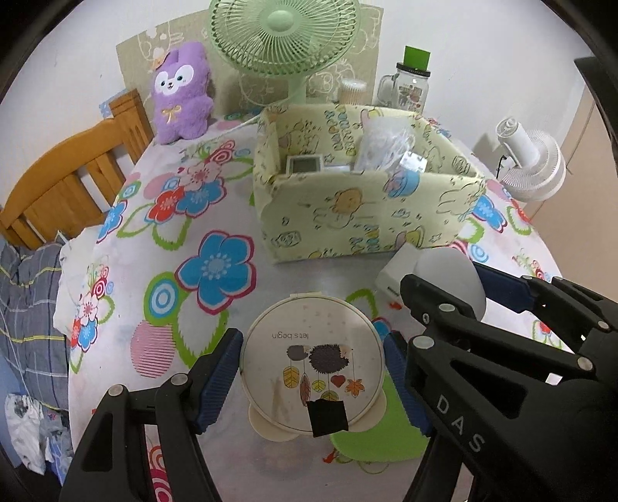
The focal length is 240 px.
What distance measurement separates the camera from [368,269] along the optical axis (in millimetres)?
224

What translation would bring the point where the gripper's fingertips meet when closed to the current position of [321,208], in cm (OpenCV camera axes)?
(0.7, -7.8, 3.3)

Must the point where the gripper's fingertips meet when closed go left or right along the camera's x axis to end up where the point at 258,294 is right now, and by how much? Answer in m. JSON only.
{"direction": "left", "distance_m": 0.048}

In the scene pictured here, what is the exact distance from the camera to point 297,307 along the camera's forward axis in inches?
4.79

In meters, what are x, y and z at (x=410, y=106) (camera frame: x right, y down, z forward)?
(0.201, -0.334, 0.370)

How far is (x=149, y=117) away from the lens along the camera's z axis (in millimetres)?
382

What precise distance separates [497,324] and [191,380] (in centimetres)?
26.8

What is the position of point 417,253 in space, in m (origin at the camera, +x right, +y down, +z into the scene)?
(0.098, -0.016, 0.205)

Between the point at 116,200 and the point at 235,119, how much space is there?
297 millimetres

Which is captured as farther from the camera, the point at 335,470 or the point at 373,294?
the point at 373,294

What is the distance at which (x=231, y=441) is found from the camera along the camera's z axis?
141 mm

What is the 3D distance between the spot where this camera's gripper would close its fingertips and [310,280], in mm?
90

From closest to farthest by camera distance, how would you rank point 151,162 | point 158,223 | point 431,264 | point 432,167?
1. point 431,264
2. point 432,167
3. point 158,223
4. point 151,162

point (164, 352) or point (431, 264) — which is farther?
point (164, 352)

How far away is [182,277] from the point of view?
21.6 cm

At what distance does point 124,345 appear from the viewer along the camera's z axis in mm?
174

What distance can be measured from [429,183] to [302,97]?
0.36m

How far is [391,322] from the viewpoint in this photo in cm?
19.6

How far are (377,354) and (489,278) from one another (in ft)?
0.28

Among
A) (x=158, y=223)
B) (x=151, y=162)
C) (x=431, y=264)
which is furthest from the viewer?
(x=151, y=162)

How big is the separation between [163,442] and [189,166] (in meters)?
0.39

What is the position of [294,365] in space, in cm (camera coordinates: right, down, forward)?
(-0.8, 4.6, 10.8)

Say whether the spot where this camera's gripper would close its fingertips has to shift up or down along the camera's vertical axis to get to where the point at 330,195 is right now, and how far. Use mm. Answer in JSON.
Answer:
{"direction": "up", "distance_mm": 84}

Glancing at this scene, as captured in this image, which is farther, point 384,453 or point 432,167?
point 432,167

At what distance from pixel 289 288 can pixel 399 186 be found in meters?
0.13

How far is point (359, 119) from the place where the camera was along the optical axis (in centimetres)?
24.1

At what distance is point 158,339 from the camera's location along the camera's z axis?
0.597 feet
